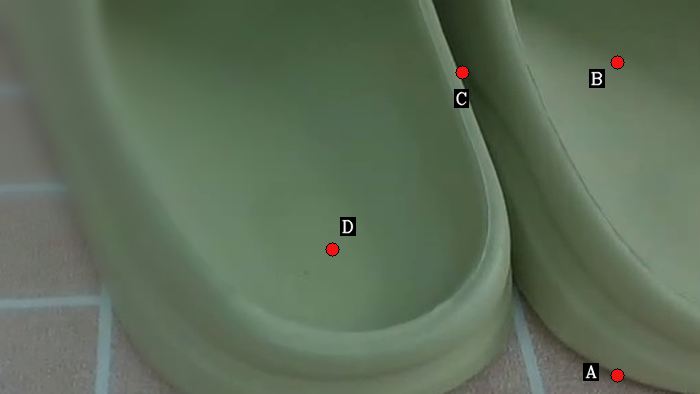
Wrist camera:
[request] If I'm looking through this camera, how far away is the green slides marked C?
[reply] 30.3 cm
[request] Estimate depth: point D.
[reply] 28.4 cm
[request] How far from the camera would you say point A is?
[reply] 27.5 cm
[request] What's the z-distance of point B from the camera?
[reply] 33.4 cm
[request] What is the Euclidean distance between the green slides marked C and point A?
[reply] 8.2 cm
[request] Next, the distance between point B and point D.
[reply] 10.2 cm
